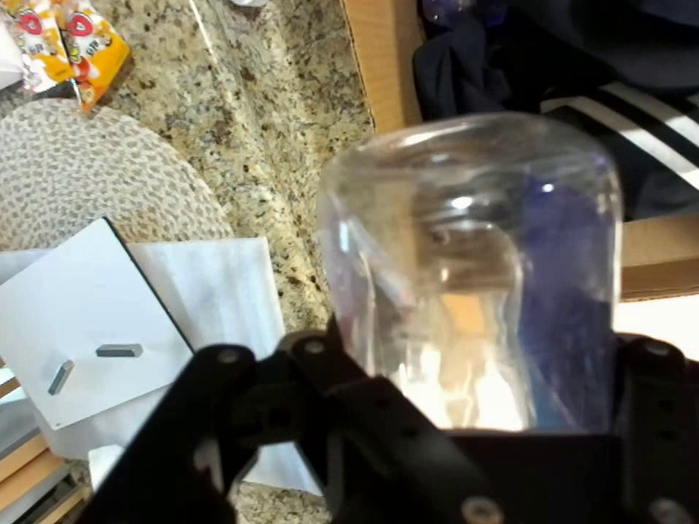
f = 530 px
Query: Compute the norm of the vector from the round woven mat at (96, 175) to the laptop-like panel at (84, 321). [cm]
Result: 18.7 cm
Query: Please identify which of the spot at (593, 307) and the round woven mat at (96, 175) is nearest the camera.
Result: the spot at (593, 307)
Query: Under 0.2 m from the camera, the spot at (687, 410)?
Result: yes
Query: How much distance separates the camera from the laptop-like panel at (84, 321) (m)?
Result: 0.648 m
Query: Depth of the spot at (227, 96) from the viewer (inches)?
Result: 19.7 in
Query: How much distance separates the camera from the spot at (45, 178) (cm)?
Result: 60.3 cm
